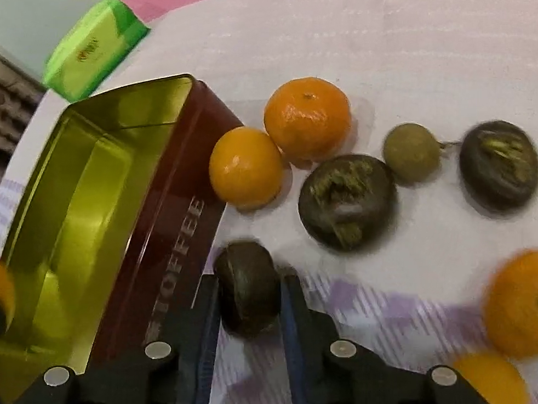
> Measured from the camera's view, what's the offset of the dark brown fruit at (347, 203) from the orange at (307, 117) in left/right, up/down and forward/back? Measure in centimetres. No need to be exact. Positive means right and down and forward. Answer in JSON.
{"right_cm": 1, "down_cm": 4, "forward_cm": -2}
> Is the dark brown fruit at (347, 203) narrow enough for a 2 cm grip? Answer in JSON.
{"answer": false}
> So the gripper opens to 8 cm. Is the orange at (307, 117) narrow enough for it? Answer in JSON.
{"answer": true}
